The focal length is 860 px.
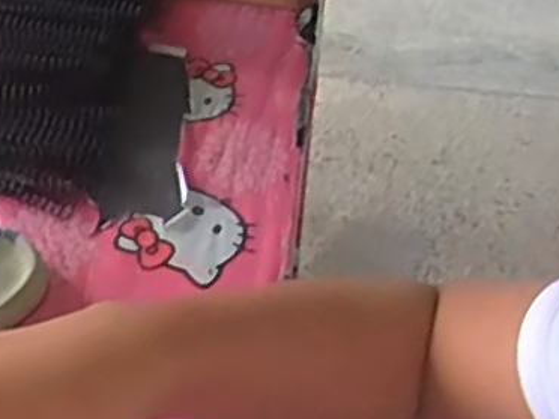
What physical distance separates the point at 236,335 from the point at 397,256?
4.478 feet

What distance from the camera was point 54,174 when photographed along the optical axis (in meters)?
0.575

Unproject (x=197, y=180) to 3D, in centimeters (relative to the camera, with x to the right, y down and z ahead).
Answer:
(-5.7, -2.0, 59.4)

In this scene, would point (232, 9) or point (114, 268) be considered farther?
point (232, 9)

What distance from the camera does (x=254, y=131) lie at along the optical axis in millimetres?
631

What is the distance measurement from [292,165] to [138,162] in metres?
0.109

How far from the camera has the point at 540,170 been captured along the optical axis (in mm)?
1872

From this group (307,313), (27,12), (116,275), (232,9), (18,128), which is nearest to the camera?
(307,313)

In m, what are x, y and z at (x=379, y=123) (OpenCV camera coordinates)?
(0.219, -0.189, 1.919)

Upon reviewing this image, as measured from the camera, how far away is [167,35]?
27.61 inches

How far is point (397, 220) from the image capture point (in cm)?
180.1

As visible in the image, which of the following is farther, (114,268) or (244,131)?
(244,131)

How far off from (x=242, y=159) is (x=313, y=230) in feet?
3.723

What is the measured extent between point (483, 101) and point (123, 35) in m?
1.495

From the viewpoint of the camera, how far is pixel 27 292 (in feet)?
1.640

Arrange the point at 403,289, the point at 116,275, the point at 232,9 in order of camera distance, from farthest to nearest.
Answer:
the point at 232,9 > the point at 116,275 > the point at 403,289

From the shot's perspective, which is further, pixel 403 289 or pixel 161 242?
pixel 161 242

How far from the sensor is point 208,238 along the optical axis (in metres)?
0.564

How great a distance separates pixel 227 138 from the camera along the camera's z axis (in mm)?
622

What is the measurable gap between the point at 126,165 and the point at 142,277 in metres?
0.099

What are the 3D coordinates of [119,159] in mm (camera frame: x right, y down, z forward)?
(-113, -35, 600)

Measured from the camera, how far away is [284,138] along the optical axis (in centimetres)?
62.7

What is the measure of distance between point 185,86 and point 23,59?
0.124m
